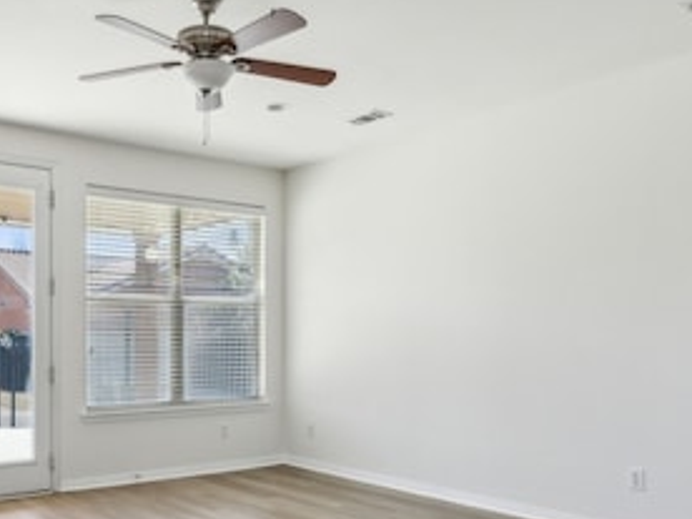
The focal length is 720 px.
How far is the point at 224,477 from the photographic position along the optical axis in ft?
18.9

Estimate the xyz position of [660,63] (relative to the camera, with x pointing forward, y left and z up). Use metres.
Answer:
(4.67, -1.69, 1.06)

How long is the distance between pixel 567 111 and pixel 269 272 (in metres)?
2.83

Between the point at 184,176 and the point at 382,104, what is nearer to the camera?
the point at 382,104

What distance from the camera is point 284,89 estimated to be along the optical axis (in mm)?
4630

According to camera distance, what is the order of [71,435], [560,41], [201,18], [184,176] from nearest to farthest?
1. [201,18]
2. [560,41]
3. [71,435]
4. [184,176]

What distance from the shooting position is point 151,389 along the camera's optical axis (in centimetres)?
573

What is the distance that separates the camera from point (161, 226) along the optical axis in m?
5.95

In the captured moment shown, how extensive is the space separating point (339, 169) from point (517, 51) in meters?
2.30

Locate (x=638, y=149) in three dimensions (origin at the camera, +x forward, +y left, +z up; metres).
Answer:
(4.74, -1.62, 0.61)

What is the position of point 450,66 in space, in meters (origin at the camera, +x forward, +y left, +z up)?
(4.49, -0.54, 1.08)

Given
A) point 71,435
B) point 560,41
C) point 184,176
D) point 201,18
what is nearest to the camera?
point 201,18

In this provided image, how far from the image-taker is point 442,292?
5583 millimetres

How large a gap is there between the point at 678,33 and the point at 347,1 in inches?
71.4

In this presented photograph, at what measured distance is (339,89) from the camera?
4715 mm

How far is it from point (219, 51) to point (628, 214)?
108 inches

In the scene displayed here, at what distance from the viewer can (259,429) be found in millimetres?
6446

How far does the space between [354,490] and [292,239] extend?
239 cm

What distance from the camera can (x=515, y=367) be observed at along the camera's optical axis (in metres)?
5.13

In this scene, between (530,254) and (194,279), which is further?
(194,279)

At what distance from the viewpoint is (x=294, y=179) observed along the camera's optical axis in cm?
680

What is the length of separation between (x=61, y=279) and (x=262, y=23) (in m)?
3.06

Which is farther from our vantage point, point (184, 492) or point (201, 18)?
point (184, 492)
